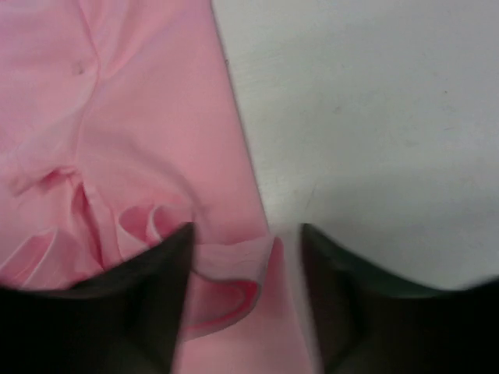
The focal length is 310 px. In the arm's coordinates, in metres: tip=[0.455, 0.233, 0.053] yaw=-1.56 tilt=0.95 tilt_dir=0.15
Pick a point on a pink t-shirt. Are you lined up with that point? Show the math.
Pink t-shirt: at (140, 117)
Where the gripper would land if it went straight down: (257, 220)
Offset right in the picture ≈ -0.081 m
Offset up in the picture ≈ 0.070 m
Picture right, in the arm's axes = (cos(yaw), sin(yaw)) = (cos(-1.56), sin(-1.56)) = (0.011, -1.000)
Picture up, in the arm's axes = (-sin(yaw), cos(yaw)) = (1.000, 0.011)
Move = offset right × picture right + offset up × picture up = -0.081 × (0.011, -1.000) + 0.070 × (1.000, 0.011) = (0.069, 0.082) m
Goal = tip + move = (0.455, 0.233) + (0.069, 0.082) = (0.524, 0.315) m
Length of the move = √(0.069² + 0.082²) = 0.107 m
Lined up (within 0.02 m)? 0.107 ≥ 0.02, so no
